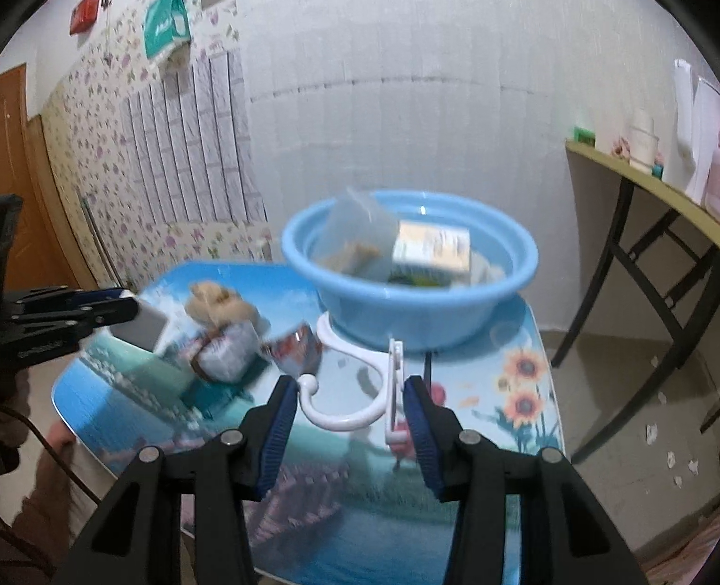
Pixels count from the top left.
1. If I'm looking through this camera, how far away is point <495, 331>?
27.8 centimeters
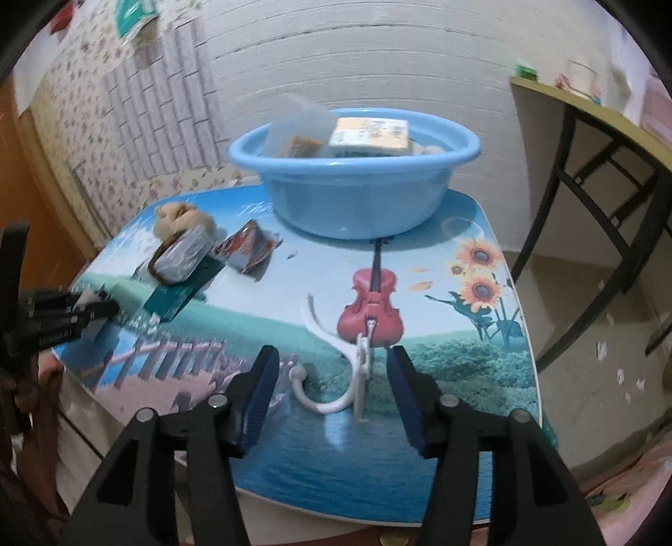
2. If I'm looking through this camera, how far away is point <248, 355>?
16.5 centimeters
